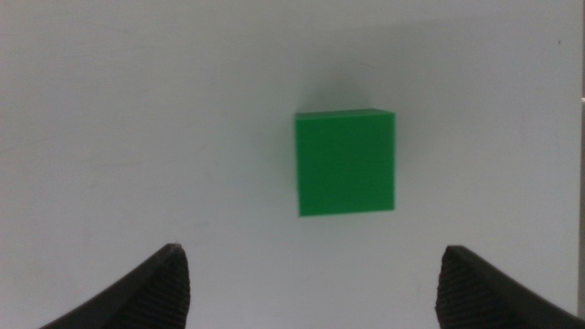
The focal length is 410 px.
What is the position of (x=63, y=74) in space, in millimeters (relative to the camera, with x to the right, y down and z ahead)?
(-131, -51, 238)

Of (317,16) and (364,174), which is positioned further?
(317,16)

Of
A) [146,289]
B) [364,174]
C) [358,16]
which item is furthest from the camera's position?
[358,16]

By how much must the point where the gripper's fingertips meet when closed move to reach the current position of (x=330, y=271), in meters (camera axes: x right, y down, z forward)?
(0.018, 0.037, 0.146)

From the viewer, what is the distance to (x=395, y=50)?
0.787ft

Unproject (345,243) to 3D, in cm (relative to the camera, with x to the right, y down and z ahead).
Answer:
(3.3, 5.0, 26.1)

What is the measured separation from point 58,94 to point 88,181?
5.3cm

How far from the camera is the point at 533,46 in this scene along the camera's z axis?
0.790 ft

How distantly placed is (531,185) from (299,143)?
157mm

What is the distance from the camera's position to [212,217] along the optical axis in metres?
0.255

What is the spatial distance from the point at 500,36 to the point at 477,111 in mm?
44

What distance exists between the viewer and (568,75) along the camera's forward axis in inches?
9.59

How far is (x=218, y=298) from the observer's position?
0.870 feet

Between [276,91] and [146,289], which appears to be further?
[276,91]

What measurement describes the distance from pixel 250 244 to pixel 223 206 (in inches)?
1.18

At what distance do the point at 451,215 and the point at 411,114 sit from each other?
0.225 feet

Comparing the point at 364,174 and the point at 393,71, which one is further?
the point at 393,71

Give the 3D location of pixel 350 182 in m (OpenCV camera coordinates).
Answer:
(0.029, 0.009, 0.202)

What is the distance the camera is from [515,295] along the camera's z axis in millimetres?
88

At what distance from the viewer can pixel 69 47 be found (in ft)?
0.772

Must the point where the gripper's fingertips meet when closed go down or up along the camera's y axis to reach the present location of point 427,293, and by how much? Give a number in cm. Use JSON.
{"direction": "down", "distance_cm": 5.2}

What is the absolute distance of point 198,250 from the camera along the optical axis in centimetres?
25.8

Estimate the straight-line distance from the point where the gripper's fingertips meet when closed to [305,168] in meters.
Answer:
0.087

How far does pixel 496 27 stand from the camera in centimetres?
23.9

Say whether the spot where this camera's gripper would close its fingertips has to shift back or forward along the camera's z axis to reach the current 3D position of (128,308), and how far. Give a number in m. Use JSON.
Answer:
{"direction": "back", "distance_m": 0.037}

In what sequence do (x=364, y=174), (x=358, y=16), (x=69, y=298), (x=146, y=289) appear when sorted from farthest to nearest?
(x=69, y=298) → (x=358, y=16) → (x=364, y=174) → (x=146, y=289)

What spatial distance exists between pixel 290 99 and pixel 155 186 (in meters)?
0.096
